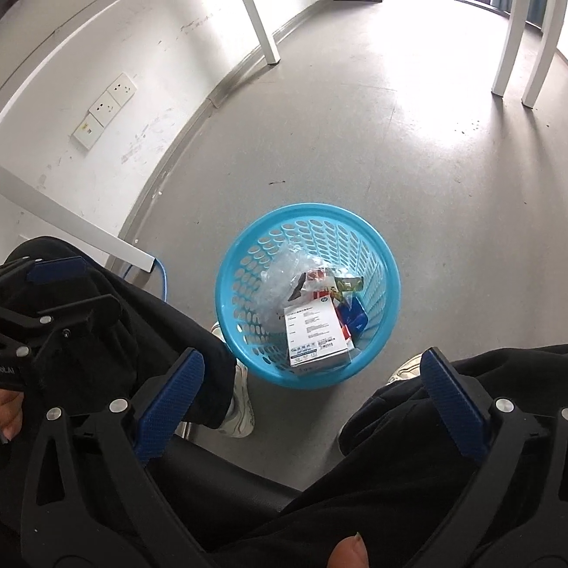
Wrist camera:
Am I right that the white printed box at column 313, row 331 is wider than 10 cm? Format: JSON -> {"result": false}
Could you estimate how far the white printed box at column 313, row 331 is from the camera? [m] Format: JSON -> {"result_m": 0.344}
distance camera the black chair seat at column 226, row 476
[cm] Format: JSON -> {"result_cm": 18.1}
